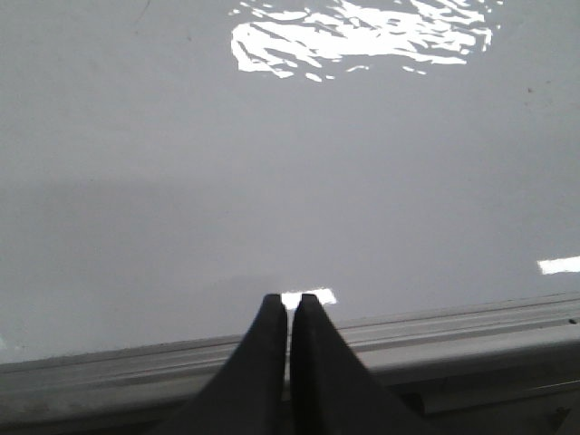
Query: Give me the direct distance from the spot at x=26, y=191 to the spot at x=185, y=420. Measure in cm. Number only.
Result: 13.8
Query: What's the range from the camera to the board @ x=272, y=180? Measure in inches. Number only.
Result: 7.0
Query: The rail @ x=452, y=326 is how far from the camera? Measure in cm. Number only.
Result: 17.1
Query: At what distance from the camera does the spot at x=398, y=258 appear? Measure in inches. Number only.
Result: 7.0
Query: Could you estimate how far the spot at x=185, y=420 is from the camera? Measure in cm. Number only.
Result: 6.3
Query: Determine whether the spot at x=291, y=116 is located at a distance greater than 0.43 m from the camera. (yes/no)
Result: no
